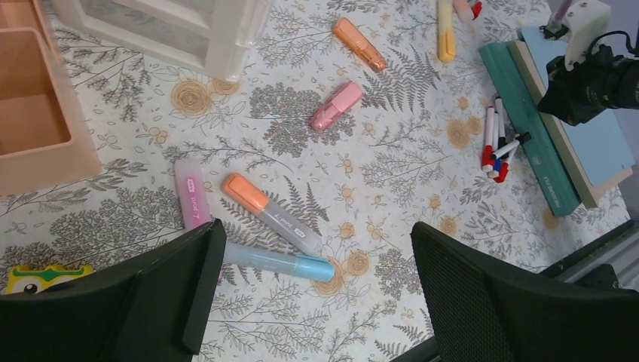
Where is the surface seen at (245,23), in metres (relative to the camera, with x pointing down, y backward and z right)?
(-0.132, -0.265, -0.062)

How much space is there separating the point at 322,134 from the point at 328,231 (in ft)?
0.375

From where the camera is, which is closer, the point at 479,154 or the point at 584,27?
the point at 584,27

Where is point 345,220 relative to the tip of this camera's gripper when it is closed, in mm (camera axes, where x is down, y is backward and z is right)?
(23, -228, 31)

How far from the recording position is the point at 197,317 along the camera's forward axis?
0.116m

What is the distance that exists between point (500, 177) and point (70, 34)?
1.810 feet

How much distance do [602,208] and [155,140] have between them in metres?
0.735

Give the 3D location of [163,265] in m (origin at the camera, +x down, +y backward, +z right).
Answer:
(0.023, -0.092, -0.045)

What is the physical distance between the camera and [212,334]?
300mm

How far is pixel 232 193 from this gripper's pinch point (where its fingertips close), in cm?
19.0

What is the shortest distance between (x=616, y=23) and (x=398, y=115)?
0.550 meters

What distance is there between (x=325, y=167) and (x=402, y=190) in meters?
0.111

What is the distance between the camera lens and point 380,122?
1.396 ft

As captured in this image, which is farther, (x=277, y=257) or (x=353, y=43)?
(x=353, y=43)

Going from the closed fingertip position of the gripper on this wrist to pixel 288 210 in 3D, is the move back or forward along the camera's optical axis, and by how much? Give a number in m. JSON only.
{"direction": "forward", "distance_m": 0.203}

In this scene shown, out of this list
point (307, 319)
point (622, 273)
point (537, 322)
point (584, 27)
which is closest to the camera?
point (537, 322)

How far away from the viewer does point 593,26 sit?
398 mm

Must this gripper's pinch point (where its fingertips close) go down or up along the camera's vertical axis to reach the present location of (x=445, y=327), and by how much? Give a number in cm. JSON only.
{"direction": "down", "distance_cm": 2.9}

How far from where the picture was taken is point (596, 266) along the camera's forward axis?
539mm

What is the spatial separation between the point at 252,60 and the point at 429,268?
32.5cm

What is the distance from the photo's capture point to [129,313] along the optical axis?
76 millimetres

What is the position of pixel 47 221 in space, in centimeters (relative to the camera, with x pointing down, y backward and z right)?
(3.1, -26.8, -22.9)

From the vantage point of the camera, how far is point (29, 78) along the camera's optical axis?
10.13 inches

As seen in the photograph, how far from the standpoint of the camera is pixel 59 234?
269 mm

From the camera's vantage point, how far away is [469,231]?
1.476ft

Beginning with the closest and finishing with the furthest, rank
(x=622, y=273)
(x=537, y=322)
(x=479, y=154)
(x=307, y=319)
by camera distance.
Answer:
(x=537, y=322)
(x=307, y=319)
(x=479, y=154)
(x=622, y=273)

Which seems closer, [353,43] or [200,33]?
[200,33]
